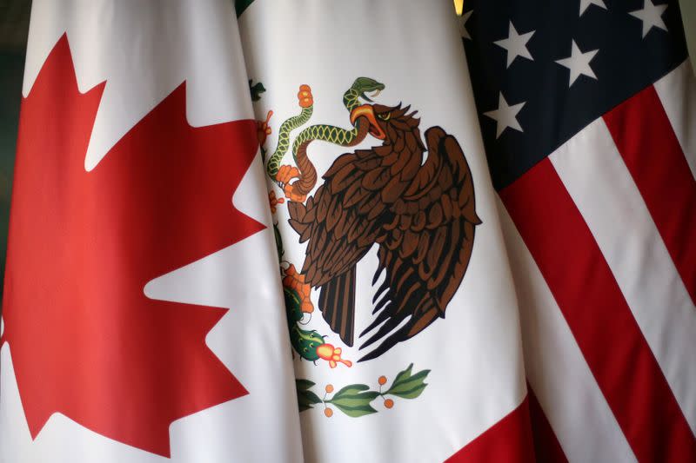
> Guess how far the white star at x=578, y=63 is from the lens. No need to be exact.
0.90 m
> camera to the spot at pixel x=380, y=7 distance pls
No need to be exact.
0.82 m
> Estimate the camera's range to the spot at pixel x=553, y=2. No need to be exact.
0.91 m
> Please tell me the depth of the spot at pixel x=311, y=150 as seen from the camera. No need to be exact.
0.81 m
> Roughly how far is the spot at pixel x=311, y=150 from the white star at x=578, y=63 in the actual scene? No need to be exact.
0.37 m
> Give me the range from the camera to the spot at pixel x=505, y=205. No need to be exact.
0.92 m
